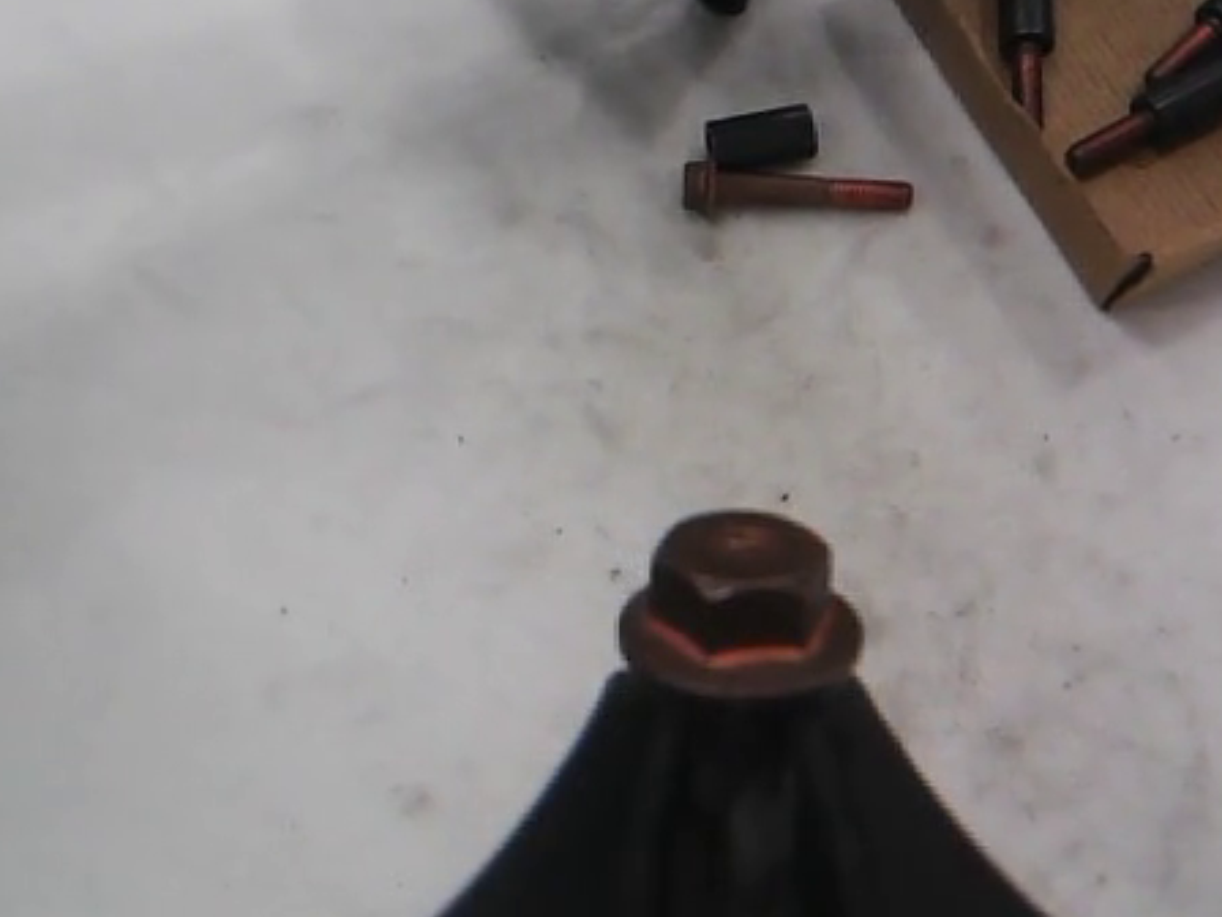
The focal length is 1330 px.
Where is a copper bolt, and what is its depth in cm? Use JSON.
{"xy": [713, 192], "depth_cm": 41.5}
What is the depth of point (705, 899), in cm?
10.9
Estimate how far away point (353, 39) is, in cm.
44.6
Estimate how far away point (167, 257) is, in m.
0.417
